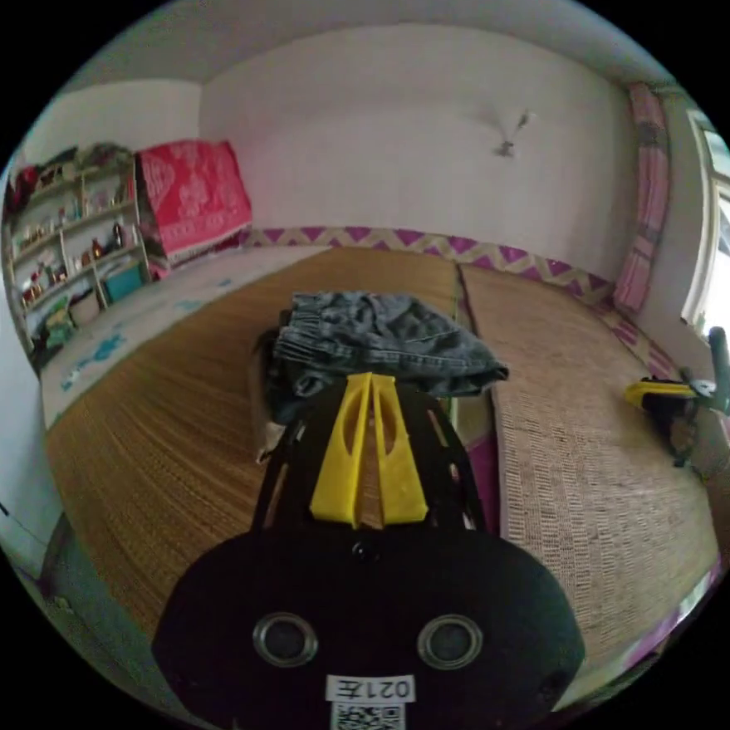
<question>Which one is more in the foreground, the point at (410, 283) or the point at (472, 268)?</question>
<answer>The point at (410, 283).</answer>
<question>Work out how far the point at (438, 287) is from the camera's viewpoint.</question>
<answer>0.98 m.</answer>
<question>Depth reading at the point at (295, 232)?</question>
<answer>1.80 m.</answer>
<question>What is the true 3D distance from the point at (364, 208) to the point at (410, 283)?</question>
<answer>1.01 m.</answer>
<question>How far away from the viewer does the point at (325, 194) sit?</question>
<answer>1.58 m.</answer>
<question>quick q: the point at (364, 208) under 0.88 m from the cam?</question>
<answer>No.</answer>
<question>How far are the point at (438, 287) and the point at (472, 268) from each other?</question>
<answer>0.63 m.</answer>
